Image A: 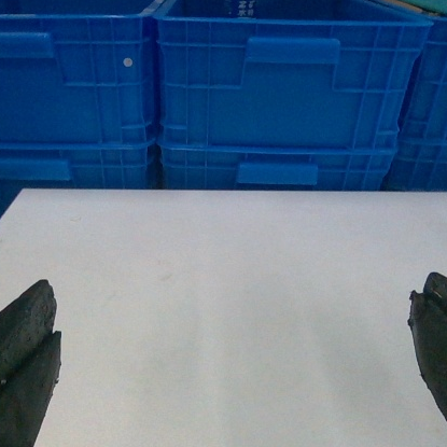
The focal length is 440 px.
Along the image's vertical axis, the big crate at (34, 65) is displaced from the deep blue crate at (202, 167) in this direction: up.
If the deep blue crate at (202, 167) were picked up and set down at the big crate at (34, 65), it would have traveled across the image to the left.
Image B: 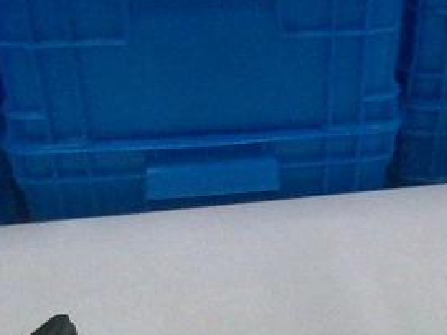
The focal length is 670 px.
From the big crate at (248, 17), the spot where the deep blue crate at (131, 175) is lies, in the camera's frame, 4 in left, 4 in down and 2 in forward.
